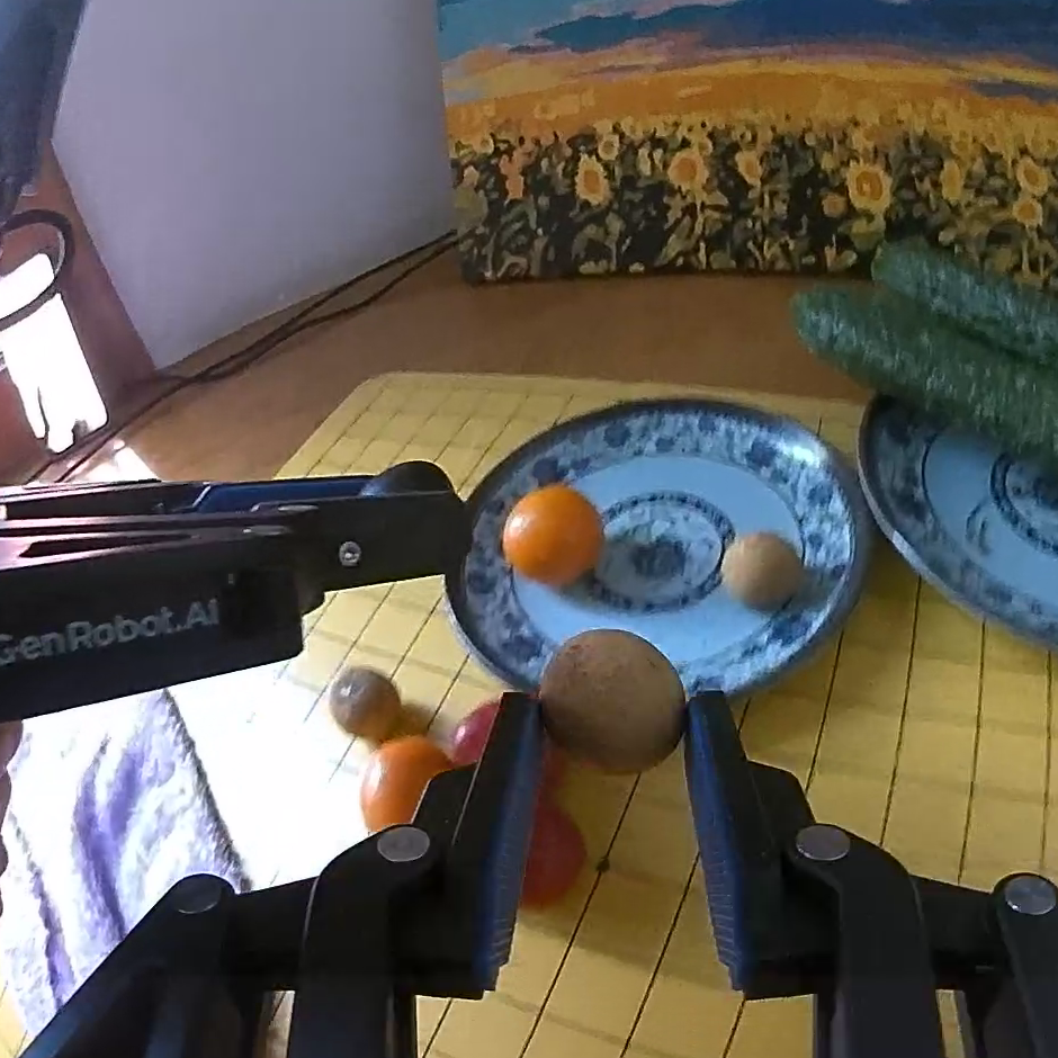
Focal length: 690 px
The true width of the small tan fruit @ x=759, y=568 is 2.6 centimeters.
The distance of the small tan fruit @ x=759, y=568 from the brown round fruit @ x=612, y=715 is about 10.9 centimeters.
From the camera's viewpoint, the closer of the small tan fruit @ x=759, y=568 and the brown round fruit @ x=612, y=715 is the brown round fruit.
